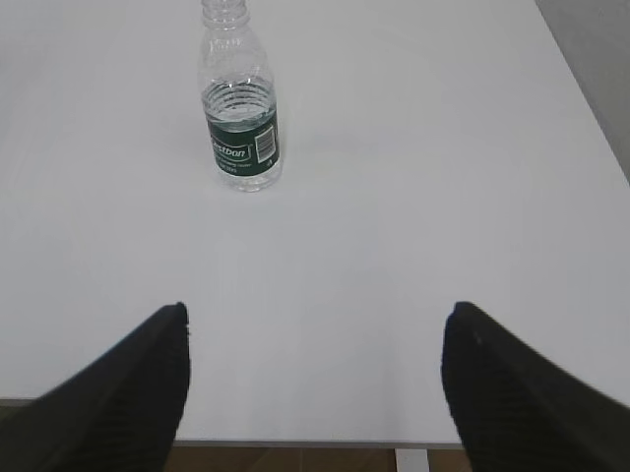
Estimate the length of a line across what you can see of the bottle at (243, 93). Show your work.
Physical size ≈ 5.7 cm
Edge pixels: (200, 98), (274, 91)
Apparent size = √((274 − 200)² + (98 − 91)²) = 74 px
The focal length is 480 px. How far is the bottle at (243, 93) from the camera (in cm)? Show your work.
Depth = focal length × physical size ÷ apparent size = 480 × 5.7 ÷ 74 = 37.0 cm
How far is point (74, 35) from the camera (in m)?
0.593
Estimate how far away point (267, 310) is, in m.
0.370
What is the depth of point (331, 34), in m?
0.599
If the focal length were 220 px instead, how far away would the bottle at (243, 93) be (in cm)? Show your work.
Depth = focal length × physical size ÷ apparent size = 220 × 5.7 ÷ 74 = 16.9 cm
